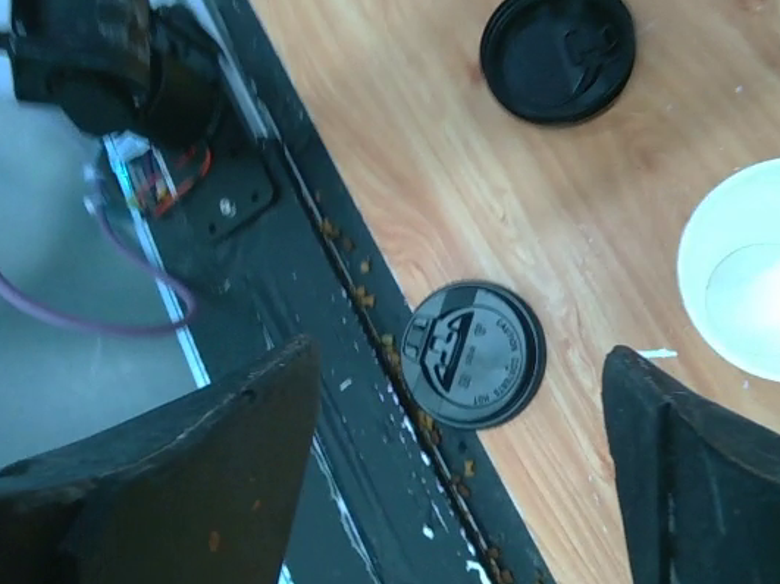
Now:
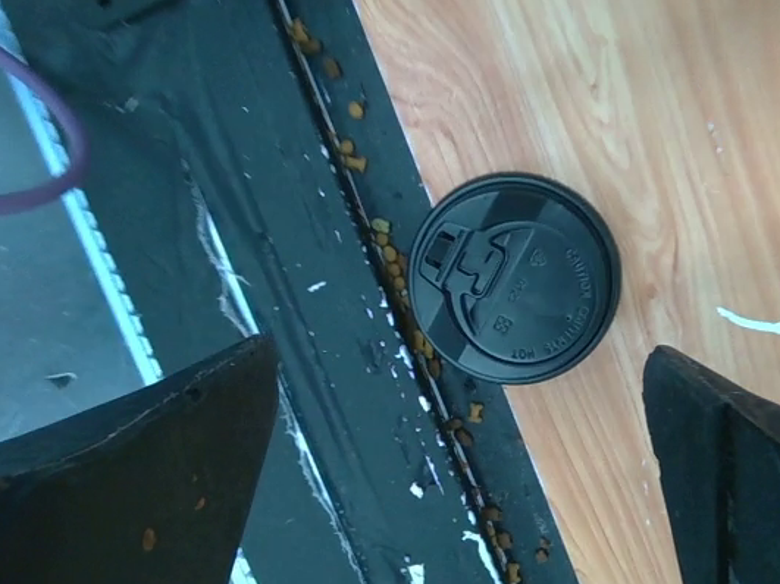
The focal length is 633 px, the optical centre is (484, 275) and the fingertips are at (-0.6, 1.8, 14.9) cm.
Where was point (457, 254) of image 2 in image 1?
[427, 337]
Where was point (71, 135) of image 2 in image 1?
[187, 302]
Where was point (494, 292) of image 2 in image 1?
[455, 359]
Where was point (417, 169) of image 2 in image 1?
[401, 291]
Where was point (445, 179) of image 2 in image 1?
[420, 294]
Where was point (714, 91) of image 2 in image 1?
[578, 205]
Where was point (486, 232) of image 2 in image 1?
[445, 320]
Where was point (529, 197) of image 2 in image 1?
[467, 291]
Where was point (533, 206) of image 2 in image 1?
[470, 295]
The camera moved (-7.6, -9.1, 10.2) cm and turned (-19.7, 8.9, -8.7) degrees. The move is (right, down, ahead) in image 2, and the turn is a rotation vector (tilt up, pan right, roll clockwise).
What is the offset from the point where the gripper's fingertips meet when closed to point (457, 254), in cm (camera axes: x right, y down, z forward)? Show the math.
In image 1: (427, 337)
Lens distortion: small
Without the rotation = (427, 337) rotated by (19.7, -8.9, 8.7) degrees = (330, 97)
Parallax in y = 97 - 254 = -157 px
Pixels from centre = 97 - 275 = -178 px
Depth = (focal length * move down - pixels from centre * move ahead) / parallax = (633 * (-9.1) - (-178) * 10.2) / (-157) = (-5760.3 - (-1815.6)) / (-157) = -3944.7 / (-157) = 25.1 cm
Right of the camera = (x - centre x) * depth / focal length = (457 - 484) * 25.1 / 633 = -1.1 cm
Down from the camera = (y - centre y) * depth / focal length = (254 - 275) * 25.1 / 633 = -0.8 cm
From the fingertips = (right, down, depth) - fingertips = (-1.1, -0.8, 25.1) - (-0.6, 1.8, 14.9) = (-0.5, -2.6, 10.2) cm
Is that point where the fingertips would close? no
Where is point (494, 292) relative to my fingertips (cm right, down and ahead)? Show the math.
In image 1: (455, 359)
Lens distortion: small
Without the rotation = (455, 359) rotated by (19.7, -8.9, 8.7) degrees = (357, 125)
Parallax in y = 125 - 292 = -167 px
Pixels from centre = 125 - 275 = -150 px
Depth = (focal length * move down - pixels from centre * move ahead) / parallax = (633 * (-9.1) - (-150) * 10.2) / (-167) = (-5760.3 - (-1530)) / (-167) = -4230.3 / (-167) = 25.3 cm
Right of the camera = (x - centre x) * depth / focal length = (494 - 484) * 25.3 / 633 = 0.4 cm
Down from the camera = (y - centre y) * depth / focal length = (292 - 275) * 25.3 / 633 = 0.7 cm
From the fingertips = (right, down, depth) - fingertips = (0.4, 0.7, 25.3) - (-0.6, 1.8, 14.9) = (1.0, -1.1, 10.4) cm
Is that point where the fingertips would close? no
